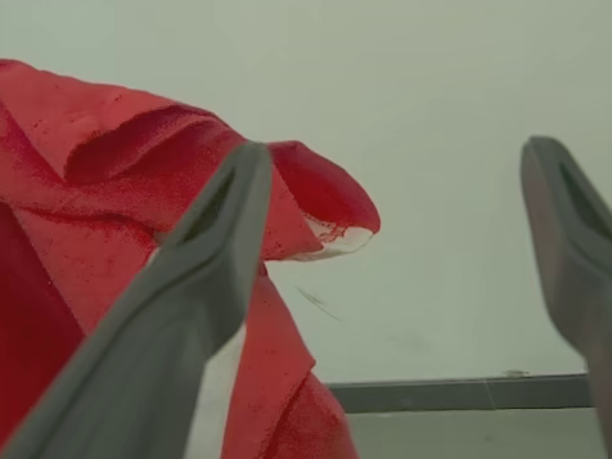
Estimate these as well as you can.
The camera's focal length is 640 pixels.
The point at (414, 451) lies at a distance from the hanging clothing at (52, 217) of about 62.0 centimeters.
The point at (507, 133) lies at a distance from the point at (405, 162) of about 9.4 centimeters.
The point at (556, 26) lies at a distance from the point at (296, 97) of about 22.6 centimeters.
The point at (355, 266) lies at a distance from the point at (539, 457) of about 27.3 centimeters.
Of the point at (414, 451) and the hanging clothing at (52, 217), the one in front from the camera's view is the hanging clothing at (52, 217).
